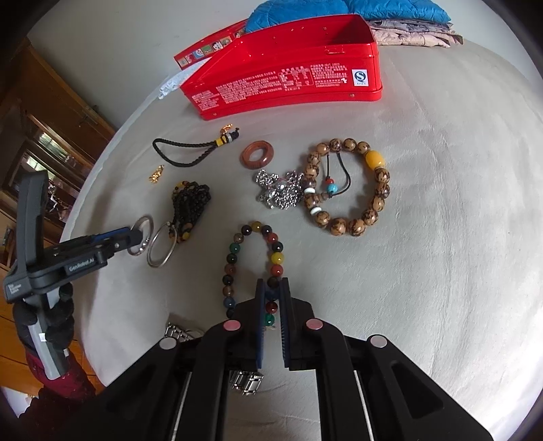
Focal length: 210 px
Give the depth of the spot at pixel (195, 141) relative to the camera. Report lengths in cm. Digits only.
24.6
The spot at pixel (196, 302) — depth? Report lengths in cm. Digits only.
14.7
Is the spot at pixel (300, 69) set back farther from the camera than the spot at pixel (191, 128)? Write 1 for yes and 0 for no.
0
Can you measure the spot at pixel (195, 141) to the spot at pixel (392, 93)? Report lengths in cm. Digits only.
25.1
